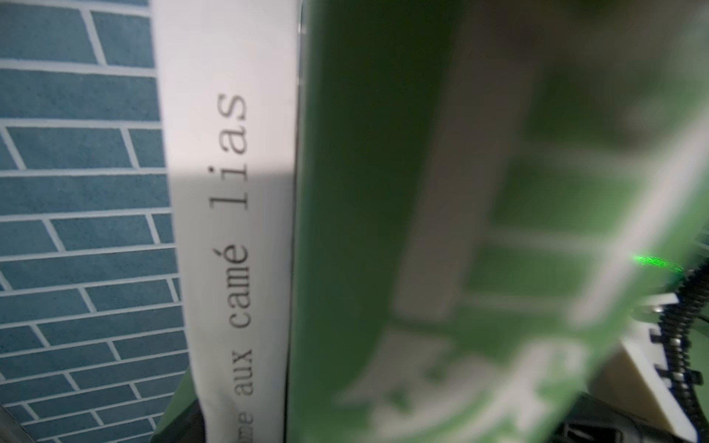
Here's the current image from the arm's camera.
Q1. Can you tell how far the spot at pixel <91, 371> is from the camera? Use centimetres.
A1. ~34.6 centimetres

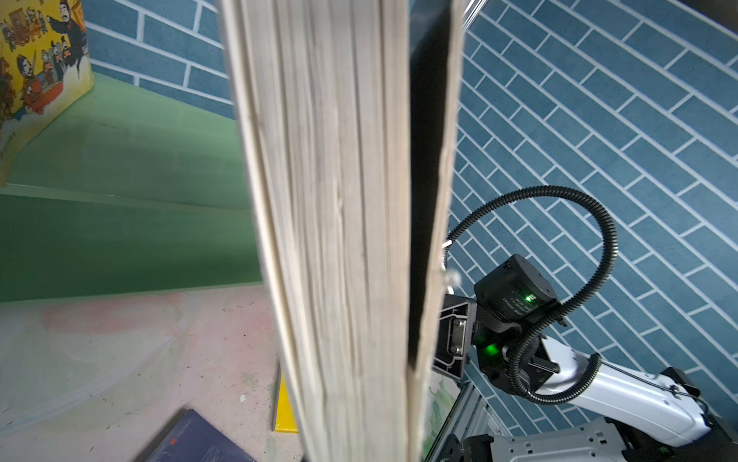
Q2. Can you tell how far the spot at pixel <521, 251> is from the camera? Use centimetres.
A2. ~69.8 centimetres

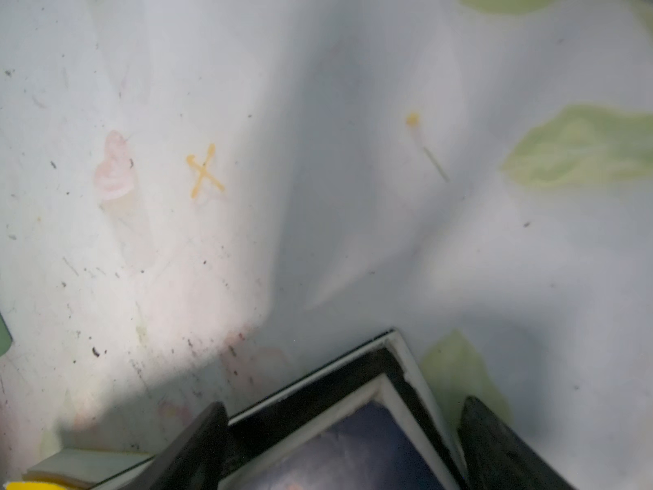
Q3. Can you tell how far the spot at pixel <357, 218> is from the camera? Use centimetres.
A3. ~10.4 centimetres

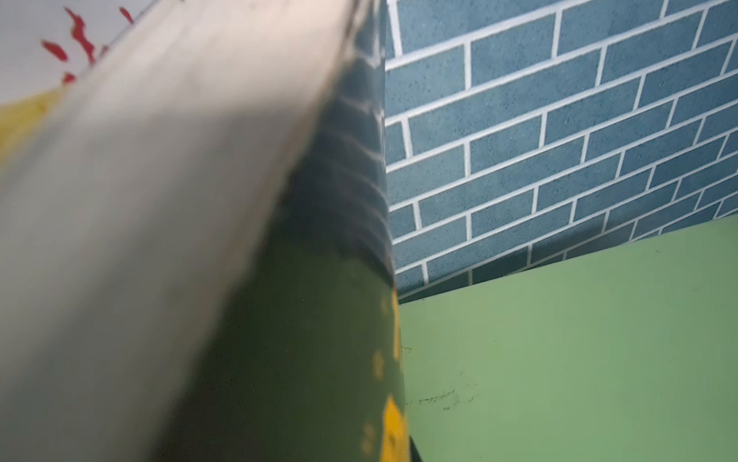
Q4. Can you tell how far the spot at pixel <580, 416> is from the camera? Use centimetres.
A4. ~19.8 centimetres

